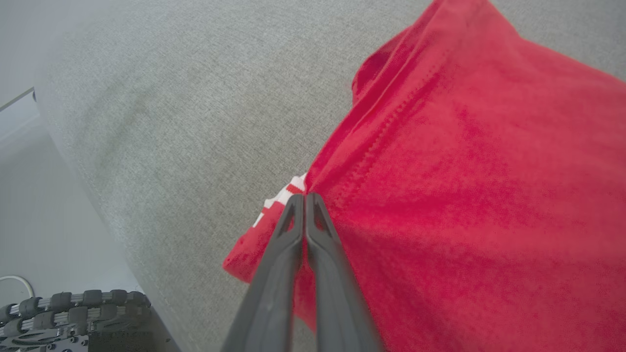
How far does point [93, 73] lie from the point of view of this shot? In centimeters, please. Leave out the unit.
21.8
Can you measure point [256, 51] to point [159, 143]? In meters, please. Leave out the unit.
0.094
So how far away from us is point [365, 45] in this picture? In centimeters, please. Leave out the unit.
15.2
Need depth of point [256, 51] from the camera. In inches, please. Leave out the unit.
6.7
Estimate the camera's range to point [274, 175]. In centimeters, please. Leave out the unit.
13.1
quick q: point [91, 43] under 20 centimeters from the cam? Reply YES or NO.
NO.
